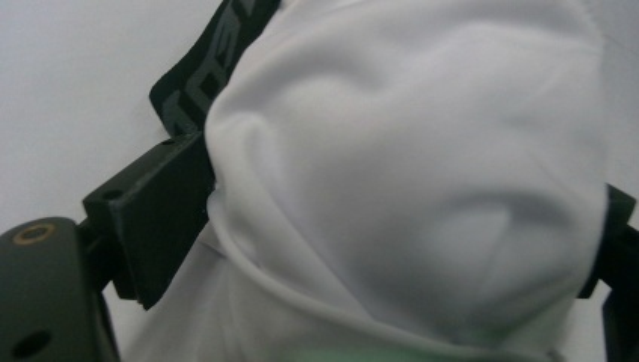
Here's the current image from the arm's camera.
Question: camera to point [112, 59] longer than camera to point [421, 159]? Reply YES or NO.
Answer: YES

Question: What's the distance between point [615, 94] and point [148, 122]? No need to be exact. Don't use digits.
Answer: one hundred ninety-four millimetres

Question: How far apart, point to point, are point [38, 118] and point [421, 159]? No need to be exact. Don't use digits.
Answer: one hundred thirty millimetres

Question: Point [148, 122] or point [137, 267], which one's closer?
Answer: point [137, 267]

Question: Point [74, 124] to point [137, 267], how far? No need to be exact. Don't use digits.
Answer: seventy-six millimetres

Question: distance from camera to point [615, 94]? No need to be exact. Don't use digits.
Answer: one hundred forty-three millimetres

Question: Tell me the distance from the camera to point [74, 124]. No need to be exact. Don't use digits.
Answer: one hundred twelve millimetres

